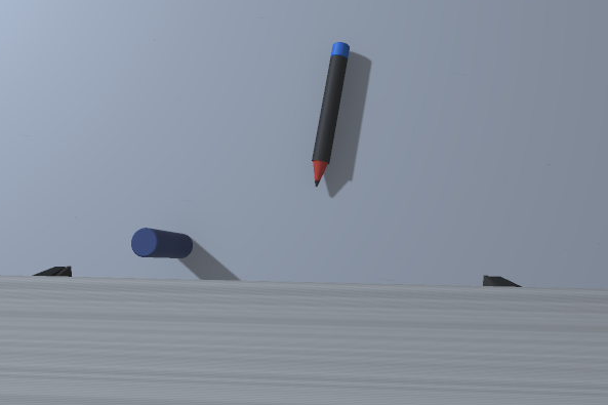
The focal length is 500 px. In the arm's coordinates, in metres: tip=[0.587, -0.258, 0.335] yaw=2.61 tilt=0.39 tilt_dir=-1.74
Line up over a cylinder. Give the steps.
Cylinder: at (161, 244)
Where the gripper would land: (339, 269)
Gap right in the picture ≈ -0.122 m
Gap up in the picture ≈ 0.015 m
Picture right, in the arm's axes = (cos(yaw), sin(yaw)) = (cos(2.61), sin(2.61)) = (-0.862, 0.507)
Picture up, in the arm's axes = (-sin(yaw), cos(yaw)) = (-0.507, -0.862)
Move = gap right × picture right + gap up × picture up = -0.122 × (-0.862, 0.507) + 0.015 × (-0.507, -0.862) = (0.098, -0.075) m
Target = tip + move = (0.587, -0.258) + (0.098, -0.075) = (0.685, -0.333) m
Length of the move = √(0.098² + (-0.075)²) = 0.123 m
Lined up before moving (within 0.02 m)? 0.123 ≥ 0.02, so no
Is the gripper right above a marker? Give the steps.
Marker: at (329, 109)
Where the gripper would land: (339, 269)
Gap right in the picture ≈ -0.007 m
Gap up in the picture ≈ 0.130 m
Picture right, in the arm's axes = (cos(yaw), sin(yaw)) = (cos(2.61), sin(2.61)) = (-0.862, 0.507)
Picture up, in the arm's axes = (-sin(yaw), cos(yaw)) = (-0.507, -0.862)
Move = gap right × picture right + gap up × picture up = -0.007 × (-0.862, 0.507) + 0.130 × (-0.507, -0.862) = (-0.060, -0.116) m
Target = tip + move = (0.587, -0.258) + (-0.060, -0.116) = (0.527, -0.374) m
Length of the move = √((-0.060)² + (-0.116)²) = 0.131 m
Lined up (within 0.02 m)? 0.131 ≥ 0.02, so no
